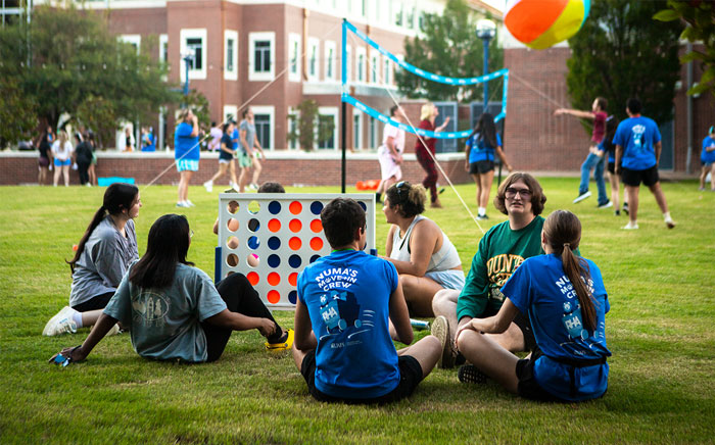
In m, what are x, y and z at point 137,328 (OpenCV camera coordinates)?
(-1.37, 0.66, 5.42)

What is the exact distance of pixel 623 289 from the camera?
8469mm

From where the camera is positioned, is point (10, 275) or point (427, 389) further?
point (10, 275)

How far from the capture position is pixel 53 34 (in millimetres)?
39625

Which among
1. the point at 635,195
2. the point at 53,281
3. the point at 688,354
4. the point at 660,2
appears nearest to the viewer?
the point at 688,354

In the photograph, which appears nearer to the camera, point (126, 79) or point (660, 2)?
point (660, 2)

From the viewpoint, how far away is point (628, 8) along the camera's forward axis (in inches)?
1123

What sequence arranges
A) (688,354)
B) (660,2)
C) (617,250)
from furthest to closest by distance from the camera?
(660,2) > (617,250) > (688,354)

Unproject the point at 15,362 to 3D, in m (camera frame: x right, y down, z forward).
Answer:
(-2.15, 0.88, 5.50)

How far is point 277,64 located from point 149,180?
17.7 m

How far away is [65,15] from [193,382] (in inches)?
1486

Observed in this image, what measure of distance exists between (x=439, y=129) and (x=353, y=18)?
35.9 metres

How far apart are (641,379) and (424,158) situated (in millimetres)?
12023

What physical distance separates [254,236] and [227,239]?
28cm

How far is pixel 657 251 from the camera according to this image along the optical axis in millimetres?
11078

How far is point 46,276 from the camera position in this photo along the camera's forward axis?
9156 mm

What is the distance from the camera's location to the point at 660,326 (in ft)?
22.3

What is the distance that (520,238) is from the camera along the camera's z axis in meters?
5.47

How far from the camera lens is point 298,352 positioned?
4.94m

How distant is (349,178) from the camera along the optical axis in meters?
26.9

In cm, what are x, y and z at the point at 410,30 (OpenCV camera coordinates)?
(361, -1320, 5988)

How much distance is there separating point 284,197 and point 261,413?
2.47m

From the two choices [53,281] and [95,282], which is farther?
[53,281]
